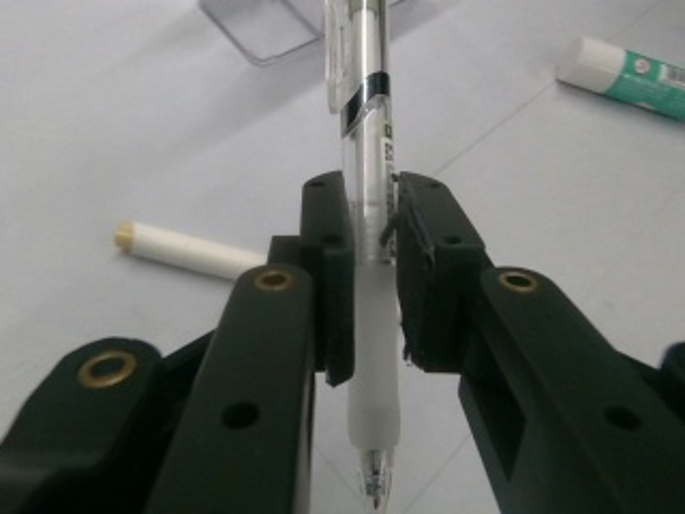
Point <118, 249> is how far from point <97, 363>? I need it in inches. Roughly is fine.
=> 5
Which object lies further away from the lens, the pen at <362, 161> or point <454, 114>?
=> point <454, 114>
Kindly provide the distance between point <454, 114> and the pen at <362, 161>. I need it in inches. Roughly is fine.
=> 7
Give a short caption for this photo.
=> Gripper jaws around a clear pen
Check if point <497, 290> is closer to camera than point <80, 273>. True or false?
=> true
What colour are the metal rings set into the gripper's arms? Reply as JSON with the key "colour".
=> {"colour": "gold"}
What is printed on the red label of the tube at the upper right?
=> The label on that tube is green, not red.
